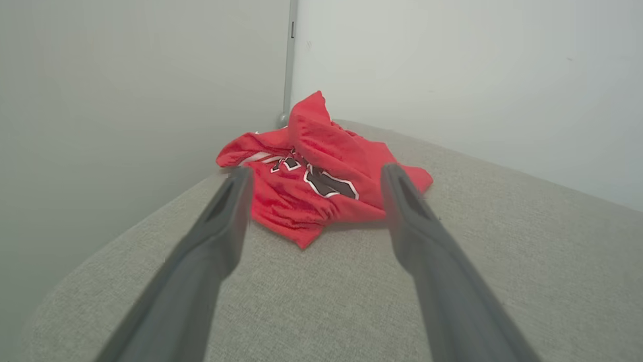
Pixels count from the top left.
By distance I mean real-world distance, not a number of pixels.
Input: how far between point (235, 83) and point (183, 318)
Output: 617 mm
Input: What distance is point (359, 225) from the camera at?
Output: 319 mm
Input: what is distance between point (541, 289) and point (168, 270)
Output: 308 mm
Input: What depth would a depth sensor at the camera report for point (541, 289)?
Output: 273 mm
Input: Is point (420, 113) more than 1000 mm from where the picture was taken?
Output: No
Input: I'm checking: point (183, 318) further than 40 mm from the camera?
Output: Yes
